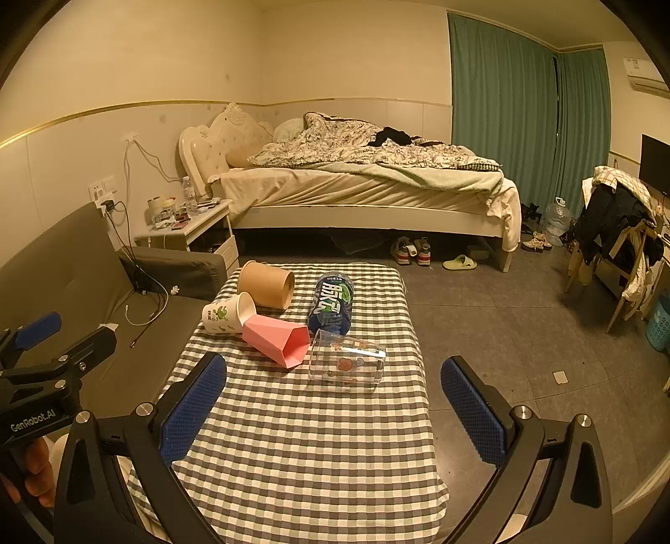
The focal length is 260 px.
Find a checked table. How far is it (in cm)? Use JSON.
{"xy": [302, 440], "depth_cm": 27.3}
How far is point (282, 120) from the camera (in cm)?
241.2
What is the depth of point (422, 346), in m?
1.029
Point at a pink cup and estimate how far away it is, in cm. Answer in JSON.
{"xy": [277, 339], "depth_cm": 34.4}
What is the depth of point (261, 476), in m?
0.228
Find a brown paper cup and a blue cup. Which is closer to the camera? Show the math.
Brown paper cup: pixel (266, 284), depth ≈ 44.2 cm
Blue cup: pixel (332, 304), depth ≈ 39.4 cm
Comparison: 39.4 < 44.2
Closer: blue cup
